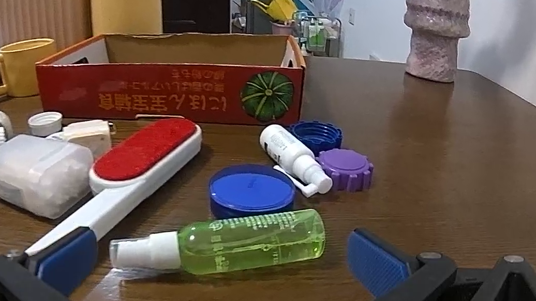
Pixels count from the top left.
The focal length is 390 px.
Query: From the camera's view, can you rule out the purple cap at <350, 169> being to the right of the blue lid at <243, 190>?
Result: No.
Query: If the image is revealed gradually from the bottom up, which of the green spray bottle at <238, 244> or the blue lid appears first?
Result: The green spray bottle.
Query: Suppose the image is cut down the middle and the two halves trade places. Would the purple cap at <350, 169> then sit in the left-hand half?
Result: Yes.
